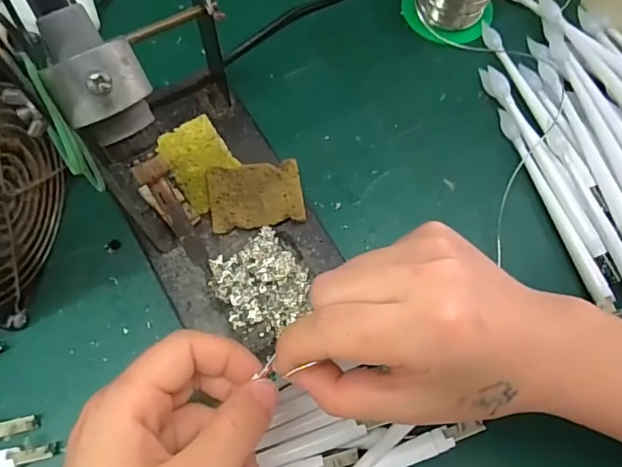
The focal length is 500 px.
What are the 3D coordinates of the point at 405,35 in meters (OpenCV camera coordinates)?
(0.070, -0.147, 0.370)

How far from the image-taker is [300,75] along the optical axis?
1.153 feet

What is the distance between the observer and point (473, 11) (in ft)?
1.18

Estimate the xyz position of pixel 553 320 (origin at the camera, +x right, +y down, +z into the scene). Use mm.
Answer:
(100, 36, 206)

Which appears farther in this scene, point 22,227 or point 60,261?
point 60,261

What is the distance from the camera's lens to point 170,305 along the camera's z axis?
295mm

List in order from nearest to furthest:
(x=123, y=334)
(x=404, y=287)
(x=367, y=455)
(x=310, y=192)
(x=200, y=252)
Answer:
(x=404, y=287) < (x=200, y=252) < (x=367, y=455) < (x=123, y=334) < (x=310, y=192)

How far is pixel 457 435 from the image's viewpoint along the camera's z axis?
0.846 feet

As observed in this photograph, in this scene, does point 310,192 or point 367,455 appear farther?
point 310,192

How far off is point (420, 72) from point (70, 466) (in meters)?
0.32

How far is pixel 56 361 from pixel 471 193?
274mm

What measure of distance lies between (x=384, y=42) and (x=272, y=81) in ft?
0.29

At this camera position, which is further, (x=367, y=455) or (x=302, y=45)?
(x=302, y=45)

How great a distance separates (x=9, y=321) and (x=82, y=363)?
0.05 m

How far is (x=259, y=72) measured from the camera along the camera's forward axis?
0.35 metres

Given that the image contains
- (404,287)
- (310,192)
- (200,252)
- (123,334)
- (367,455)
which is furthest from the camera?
(310,192)

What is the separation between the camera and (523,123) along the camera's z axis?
1.097 feet

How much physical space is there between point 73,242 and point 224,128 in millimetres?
118

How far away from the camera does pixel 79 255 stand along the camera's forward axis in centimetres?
30.6

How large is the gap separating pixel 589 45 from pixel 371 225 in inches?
8.02

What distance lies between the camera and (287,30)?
0.36 metres

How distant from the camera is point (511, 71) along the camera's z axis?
0.36 metres

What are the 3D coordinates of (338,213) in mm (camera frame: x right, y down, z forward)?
(18, -13, 322)
